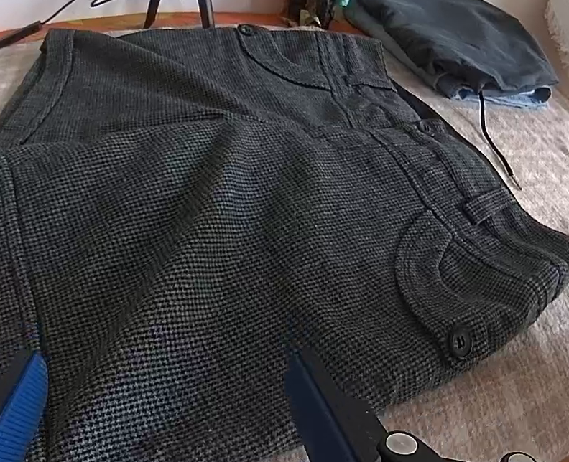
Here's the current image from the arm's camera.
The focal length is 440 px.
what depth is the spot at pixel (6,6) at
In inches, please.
18.8 inches or so.
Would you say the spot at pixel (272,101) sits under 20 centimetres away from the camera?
No.
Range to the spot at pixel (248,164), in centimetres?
Depth: 28.8 centimetres.
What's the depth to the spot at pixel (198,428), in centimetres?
Around 16.9 centimetres.
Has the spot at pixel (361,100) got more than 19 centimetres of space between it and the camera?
Yes.
